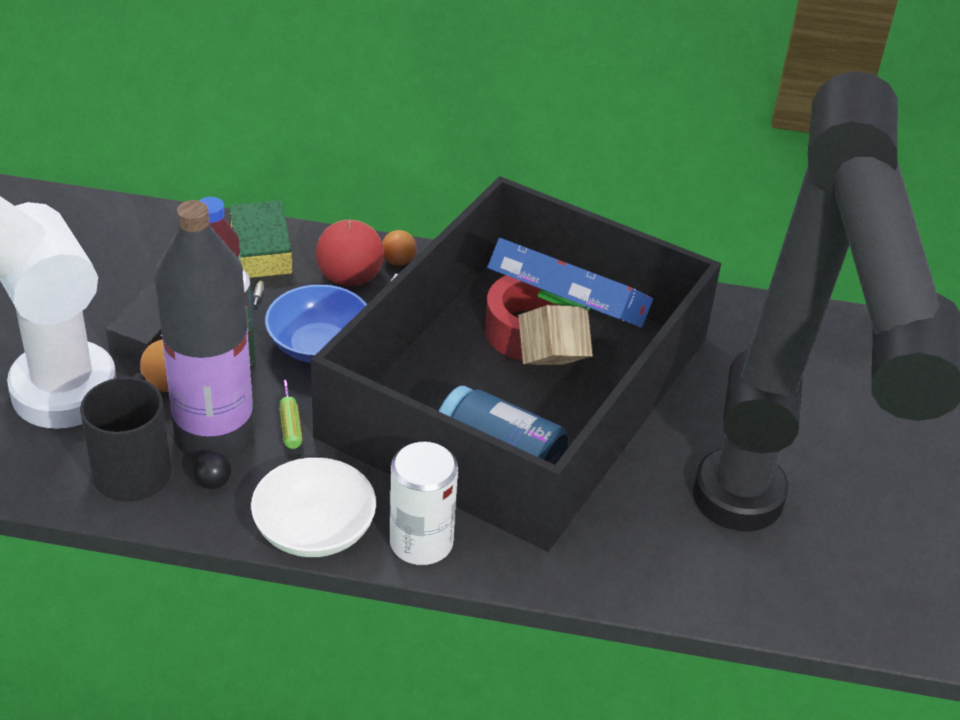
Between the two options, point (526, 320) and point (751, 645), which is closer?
point (751, 645)

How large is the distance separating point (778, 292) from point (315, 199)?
6.339 feet

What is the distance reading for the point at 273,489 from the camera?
5.128ft

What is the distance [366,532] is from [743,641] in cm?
40.3

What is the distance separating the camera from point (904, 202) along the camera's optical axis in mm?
1252

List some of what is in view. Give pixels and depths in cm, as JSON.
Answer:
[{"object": "bottle", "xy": [205, 338], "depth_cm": 149.4}, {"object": "bowl", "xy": [313, 506], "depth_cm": 157.3}]

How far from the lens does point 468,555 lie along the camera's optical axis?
1.54 metres

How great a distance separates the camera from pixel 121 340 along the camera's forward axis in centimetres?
171.0

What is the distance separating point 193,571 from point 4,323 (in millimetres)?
792

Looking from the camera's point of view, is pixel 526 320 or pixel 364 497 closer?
pixel 364 497

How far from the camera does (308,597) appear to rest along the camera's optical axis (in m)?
2.42

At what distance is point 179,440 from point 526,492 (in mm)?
393

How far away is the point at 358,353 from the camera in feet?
5.41

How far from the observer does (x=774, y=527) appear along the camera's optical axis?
1.59 metres

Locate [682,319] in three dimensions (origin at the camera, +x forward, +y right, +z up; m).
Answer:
(1.667, 0.228, 0.046)

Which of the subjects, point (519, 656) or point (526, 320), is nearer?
point (526, 320)

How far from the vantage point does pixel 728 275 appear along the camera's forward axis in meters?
3.08

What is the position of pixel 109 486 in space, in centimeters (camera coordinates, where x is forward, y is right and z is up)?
(155.7, -39.0, -13.3)
